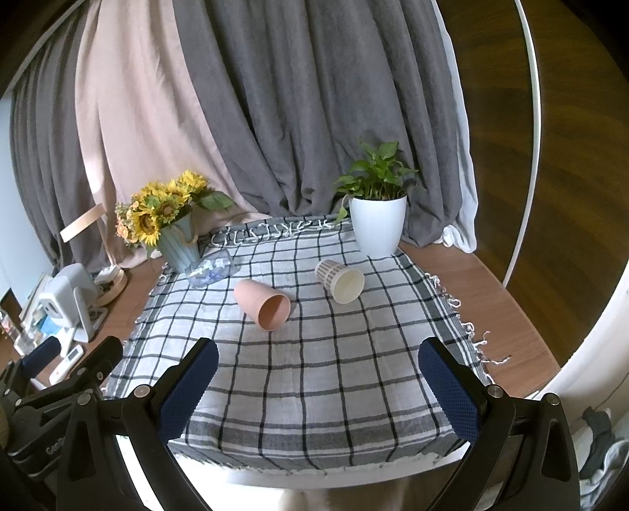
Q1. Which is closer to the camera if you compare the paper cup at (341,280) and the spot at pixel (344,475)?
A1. The spot at pixel (344,475).

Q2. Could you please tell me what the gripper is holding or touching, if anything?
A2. The grippers are not holding anything.

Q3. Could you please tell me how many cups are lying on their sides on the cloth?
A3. Two cups

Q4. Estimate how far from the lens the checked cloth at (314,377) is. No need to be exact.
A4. 34 cm.

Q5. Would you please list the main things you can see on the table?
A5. Checked cloth, two cups, potted green plant, vase of yellow flowers, clear container, lamp

